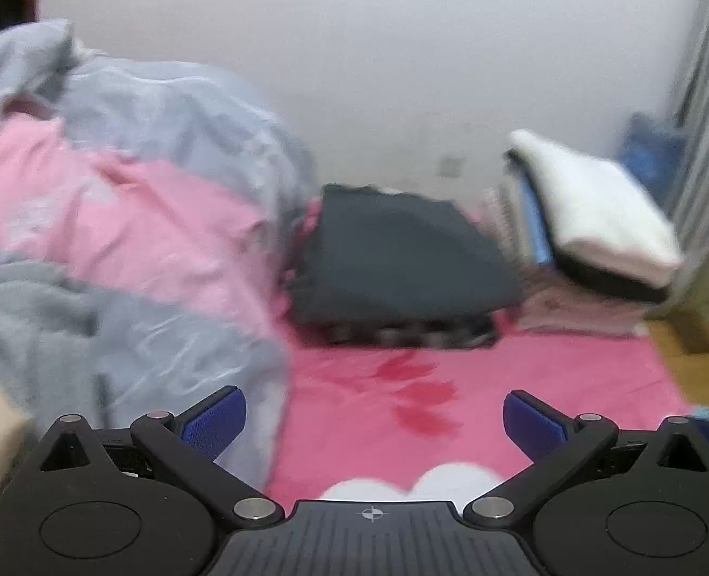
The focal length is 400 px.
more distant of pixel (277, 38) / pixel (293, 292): Pixel (277, 38).
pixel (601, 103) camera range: 1208mm.
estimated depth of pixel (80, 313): 255mm.
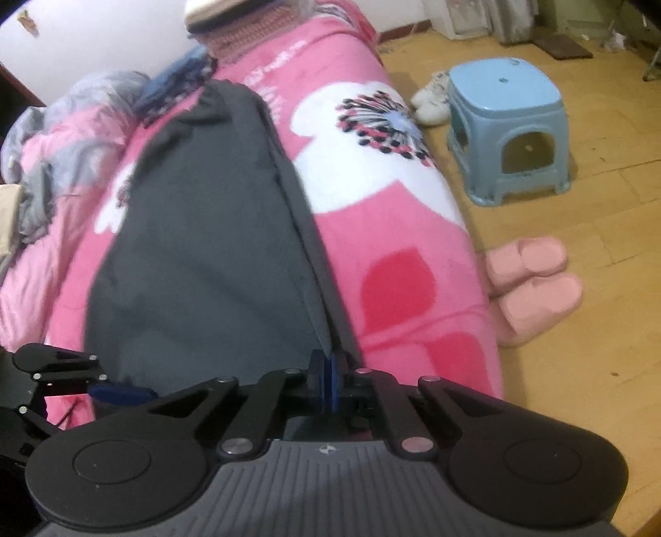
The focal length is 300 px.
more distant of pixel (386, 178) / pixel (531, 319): Pixel (531, 319).
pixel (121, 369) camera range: 256mm.
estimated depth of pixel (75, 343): 363mm.
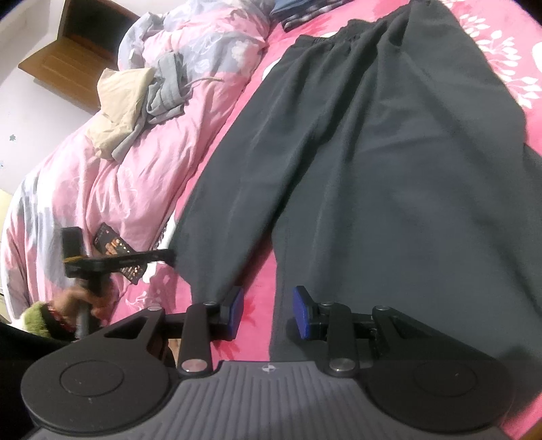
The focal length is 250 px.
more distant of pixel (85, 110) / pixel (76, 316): Pixel (85, 110).
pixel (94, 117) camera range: 606mm.
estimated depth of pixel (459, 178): 146mm.
